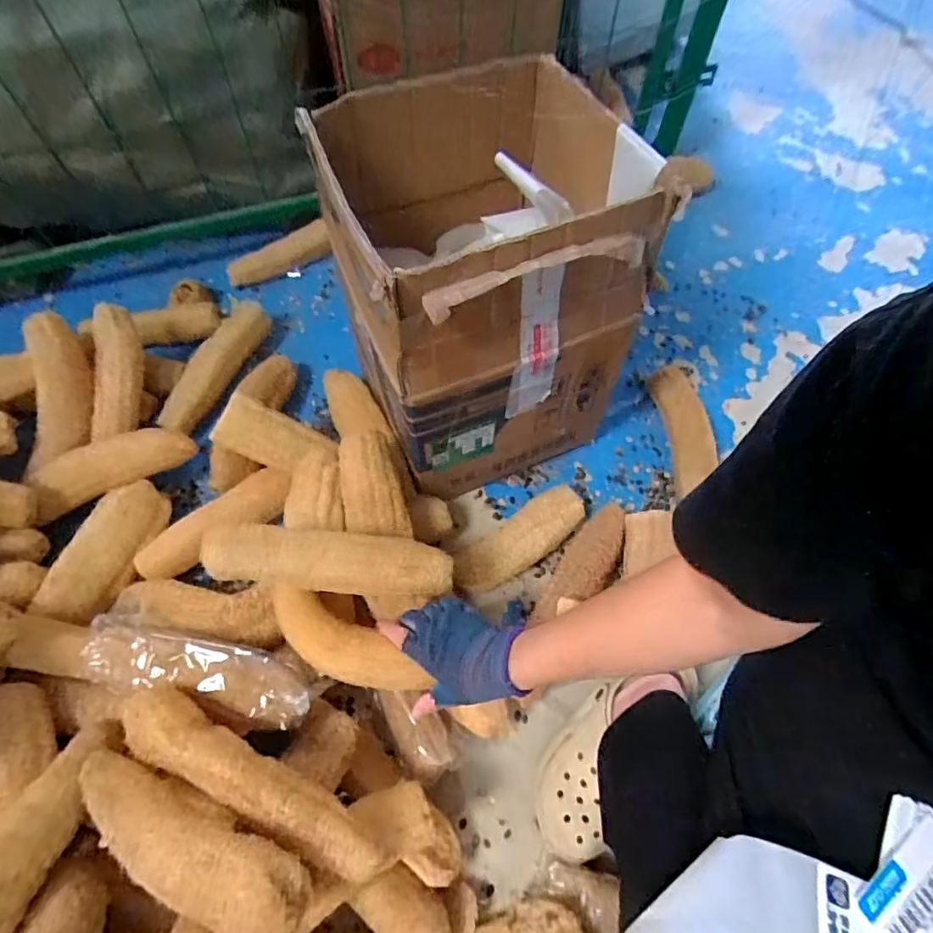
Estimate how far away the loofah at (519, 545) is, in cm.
75.8
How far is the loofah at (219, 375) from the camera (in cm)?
90.3
